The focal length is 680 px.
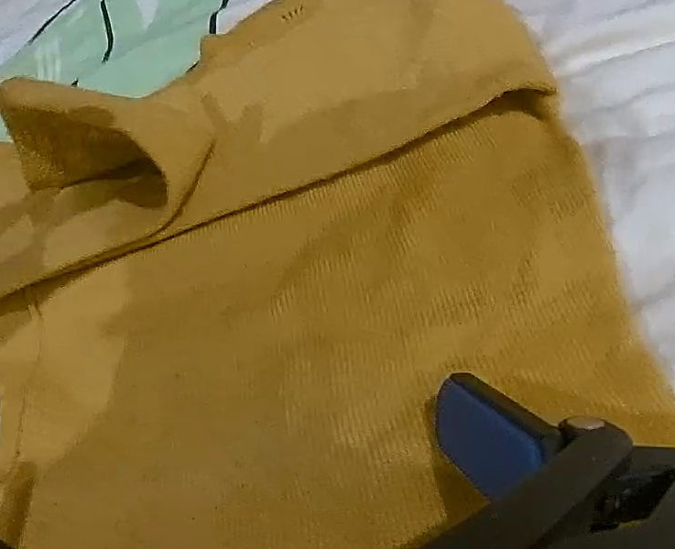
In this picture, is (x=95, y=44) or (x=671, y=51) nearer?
(x=671, y=51)

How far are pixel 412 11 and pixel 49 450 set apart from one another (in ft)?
0.726

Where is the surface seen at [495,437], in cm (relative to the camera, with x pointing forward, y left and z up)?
(10.9, -2.7, -2.7)

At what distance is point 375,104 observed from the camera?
23.8 cm

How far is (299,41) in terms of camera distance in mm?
298

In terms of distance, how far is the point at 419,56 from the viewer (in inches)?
9.73

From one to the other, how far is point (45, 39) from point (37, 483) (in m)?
0.381

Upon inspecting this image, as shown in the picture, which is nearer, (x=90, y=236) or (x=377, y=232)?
(x=377, y=232)

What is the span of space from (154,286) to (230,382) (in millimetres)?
55

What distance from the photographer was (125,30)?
421 mm

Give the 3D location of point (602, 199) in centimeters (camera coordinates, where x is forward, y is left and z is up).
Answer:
(18.7, -7.8, 2.0)

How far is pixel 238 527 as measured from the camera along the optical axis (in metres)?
0.148

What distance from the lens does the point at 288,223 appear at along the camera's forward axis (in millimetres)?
217

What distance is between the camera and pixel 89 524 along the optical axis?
0.161 metres

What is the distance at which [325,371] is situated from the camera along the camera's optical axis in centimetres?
17.3

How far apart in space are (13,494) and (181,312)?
76 millimetres

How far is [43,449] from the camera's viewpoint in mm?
184

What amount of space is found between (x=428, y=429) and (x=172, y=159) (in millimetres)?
134

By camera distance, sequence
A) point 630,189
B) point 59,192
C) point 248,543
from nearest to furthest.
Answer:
point 248,543 → point 630,189 → point 59,192

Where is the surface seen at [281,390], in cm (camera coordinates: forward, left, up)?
(17.3, 1.4, -3.0)

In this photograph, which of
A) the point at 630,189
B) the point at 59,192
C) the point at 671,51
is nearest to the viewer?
the point at 630,189

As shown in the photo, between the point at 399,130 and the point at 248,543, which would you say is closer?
the point at 248,543
